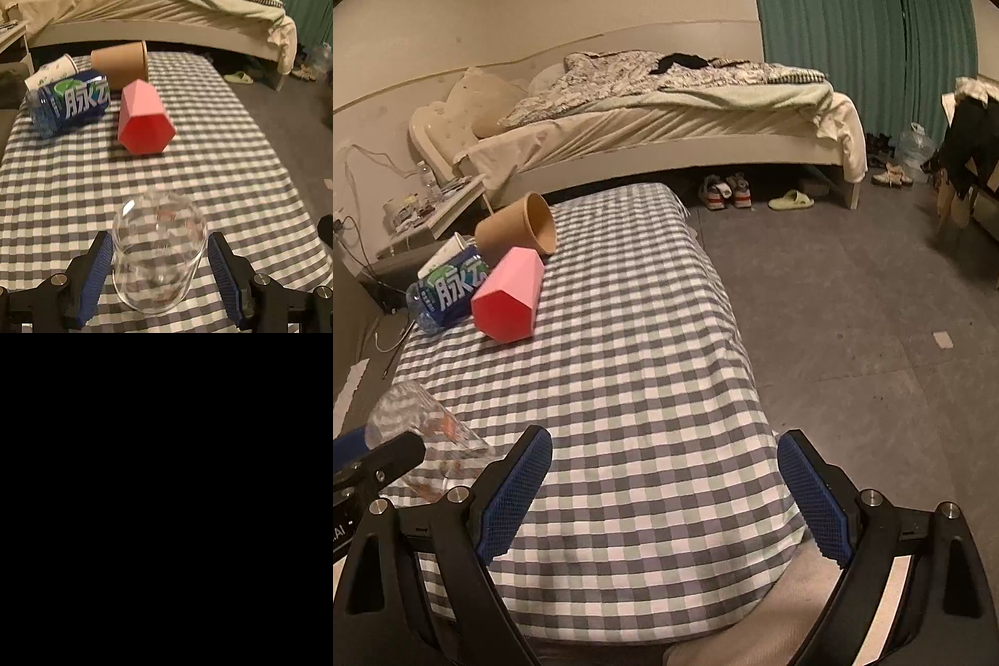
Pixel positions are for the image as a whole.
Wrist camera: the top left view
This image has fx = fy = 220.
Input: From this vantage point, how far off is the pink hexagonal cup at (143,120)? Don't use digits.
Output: twenty-four centimetres
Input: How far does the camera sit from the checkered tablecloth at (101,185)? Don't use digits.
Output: twenty-four centimetres
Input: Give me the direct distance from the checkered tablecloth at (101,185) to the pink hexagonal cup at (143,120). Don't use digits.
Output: nine centimetres
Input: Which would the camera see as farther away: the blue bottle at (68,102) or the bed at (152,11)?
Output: the bed
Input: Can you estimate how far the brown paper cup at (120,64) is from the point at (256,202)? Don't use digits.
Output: twenty-seven centimetres
